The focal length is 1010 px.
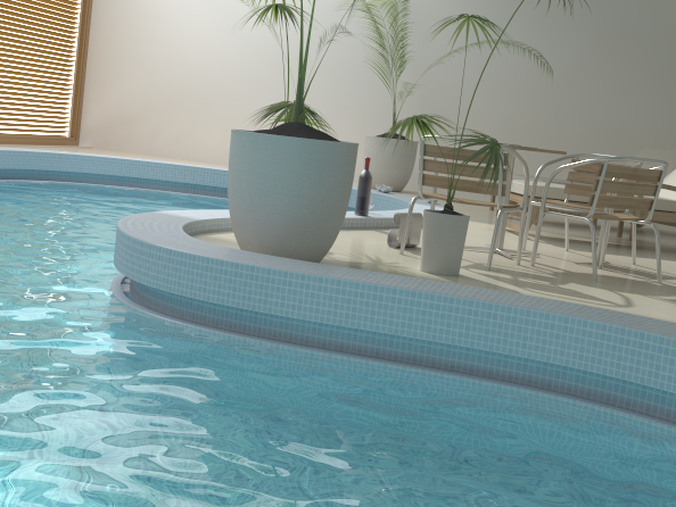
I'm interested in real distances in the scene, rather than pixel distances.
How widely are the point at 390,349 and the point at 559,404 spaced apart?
0.75 m

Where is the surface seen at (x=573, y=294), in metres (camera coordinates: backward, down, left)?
(-5.26, 0.21, -1.19)

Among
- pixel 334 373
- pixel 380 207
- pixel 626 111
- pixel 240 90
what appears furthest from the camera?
pixel 240 90

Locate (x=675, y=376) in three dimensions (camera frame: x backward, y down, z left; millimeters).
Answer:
(-3873, 454, -1246)

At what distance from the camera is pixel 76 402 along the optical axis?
3.24 m

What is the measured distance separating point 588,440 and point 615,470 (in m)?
0.30

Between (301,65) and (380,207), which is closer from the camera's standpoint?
(301,65)

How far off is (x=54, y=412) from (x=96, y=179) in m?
8.70

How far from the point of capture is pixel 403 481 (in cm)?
292

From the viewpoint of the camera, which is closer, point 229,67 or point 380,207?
point 380,207

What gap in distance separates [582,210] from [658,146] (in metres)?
6.33

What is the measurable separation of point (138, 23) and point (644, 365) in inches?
459

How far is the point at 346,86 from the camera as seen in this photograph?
44.4 feet

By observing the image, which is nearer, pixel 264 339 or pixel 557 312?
pixel 557 312

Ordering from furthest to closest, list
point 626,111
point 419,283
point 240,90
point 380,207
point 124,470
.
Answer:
point 240,90 → point 626,111 → point 380,207 → point 419,283 → point 124,470

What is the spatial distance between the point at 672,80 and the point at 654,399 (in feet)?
30.6

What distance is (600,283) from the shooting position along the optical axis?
5860 millimetres

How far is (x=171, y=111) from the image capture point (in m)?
14.2

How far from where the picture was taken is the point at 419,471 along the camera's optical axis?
3.03 meters

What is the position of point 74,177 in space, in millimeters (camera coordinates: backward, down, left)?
(-11371, -865, 3021)

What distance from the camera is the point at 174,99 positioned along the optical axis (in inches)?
558

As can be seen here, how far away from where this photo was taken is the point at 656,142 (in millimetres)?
12611

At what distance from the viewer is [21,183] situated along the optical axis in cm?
1053
